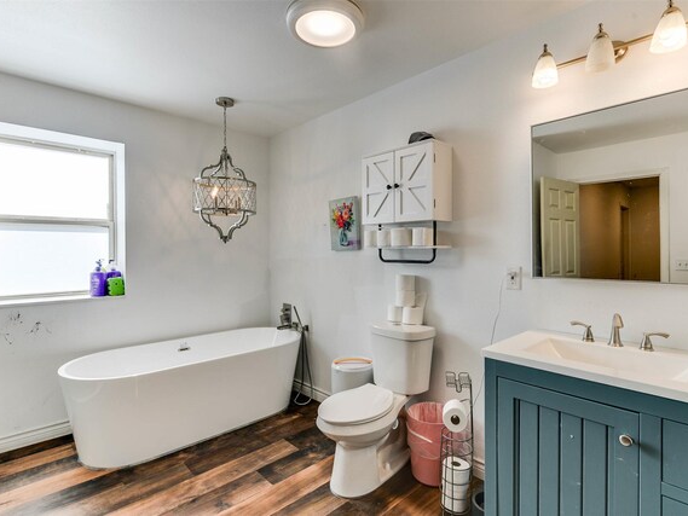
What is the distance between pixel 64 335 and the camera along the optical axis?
103 inches

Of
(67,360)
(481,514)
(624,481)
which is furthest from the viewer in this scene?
(67,360)

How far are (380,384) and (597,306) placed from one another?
49.3 inches

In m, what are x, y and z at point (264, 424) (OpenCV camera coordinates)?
(-0.60, 1.25, 2.77)

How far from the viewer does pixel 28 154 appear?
2.73 meters

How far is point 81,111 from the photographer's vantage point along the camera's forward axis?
2.68 meters

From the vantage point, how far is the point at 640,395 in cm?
114

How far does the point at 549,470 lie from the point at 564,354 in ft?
1.72

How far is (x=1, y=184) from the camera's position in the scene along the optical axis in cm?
263

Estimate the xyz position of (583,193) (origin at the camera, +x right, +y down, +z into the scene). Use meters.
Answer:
(1.13, -0.30, 1.71)

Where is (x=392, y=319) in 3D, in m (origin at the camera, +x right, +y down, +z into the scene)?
(0.32, 0.40, 2.39)

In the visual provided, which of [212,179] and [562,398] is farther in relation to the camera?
[212,179]

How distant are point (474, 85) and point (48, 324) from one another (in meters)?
3.16

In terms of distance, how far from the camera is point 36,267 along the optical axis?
2754 mm

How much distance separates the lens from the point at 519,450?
4.62ft

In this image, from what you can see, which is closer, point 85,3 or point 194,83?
point 85,3

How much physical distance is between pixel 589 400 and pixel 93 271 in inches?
130

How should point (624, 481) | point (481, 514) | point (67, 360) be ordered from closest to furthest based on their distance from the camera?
point (624, 481) → point (481, 514) → point (67, 360)

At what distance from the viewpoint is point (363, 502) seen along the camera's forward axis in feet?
6.25

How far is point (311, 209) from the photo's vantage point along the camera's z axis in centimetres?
323

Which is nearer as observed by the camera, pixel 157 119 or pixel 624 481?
pixel 624 481

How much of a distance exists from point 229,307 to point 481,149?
256 cm

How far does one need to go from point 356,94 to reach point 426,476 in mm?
2514
